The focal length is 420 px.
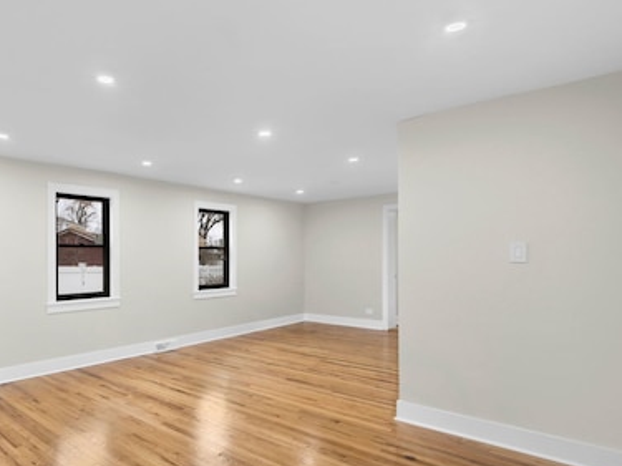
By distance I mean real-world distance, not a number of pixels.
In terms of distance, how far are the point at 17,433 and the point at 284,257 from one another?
5543 millimetres

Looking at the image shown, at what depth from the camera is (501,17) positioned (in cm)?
210

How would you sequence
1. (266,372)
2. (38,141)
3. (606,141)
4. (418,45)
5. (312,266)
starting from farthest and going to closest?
(312,266)
(266,372)
(38,141)
(606,141)
(418,45)

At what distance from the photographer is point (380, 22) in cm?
204

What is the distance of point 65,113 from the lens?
2.88 metres

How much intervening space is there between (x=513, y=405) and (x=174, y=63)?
9.89ft

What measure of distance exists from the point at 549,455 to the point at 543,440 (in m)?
0.09

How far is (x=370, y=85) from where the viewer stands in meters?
2.77

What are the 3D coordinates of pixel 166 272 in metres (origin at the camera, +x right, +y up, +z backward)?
(-2.08, -0.57, -5.65)

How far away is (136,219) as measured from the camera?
5.26 m

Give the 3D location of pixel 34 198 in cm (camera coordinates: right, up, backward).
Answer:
(-307, 39, -418)

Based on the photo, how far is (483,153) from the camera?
3.19m

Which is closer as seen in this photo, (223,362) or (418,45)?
(418,45)

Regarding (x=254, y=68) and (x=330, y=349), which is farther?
(x=330, y=349)

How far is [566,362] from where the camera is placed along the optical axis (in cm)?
287

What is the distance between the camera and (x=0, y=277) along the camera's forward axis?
12.6ft

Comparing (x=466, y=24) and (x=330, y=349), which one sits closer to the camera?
(x=466, y=24)

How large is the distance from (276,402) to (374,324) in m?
4.13

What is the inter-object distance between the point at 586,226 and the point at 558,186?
288 mm

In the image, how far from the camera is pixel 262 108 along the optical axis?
3071 millimetres

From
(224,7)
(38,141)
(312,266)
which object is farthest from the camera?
(312,266)

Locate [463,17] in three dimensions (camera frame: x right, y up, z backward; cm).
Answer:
(64, 94, -206)

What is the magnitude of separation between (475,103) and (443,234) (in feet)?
3.04
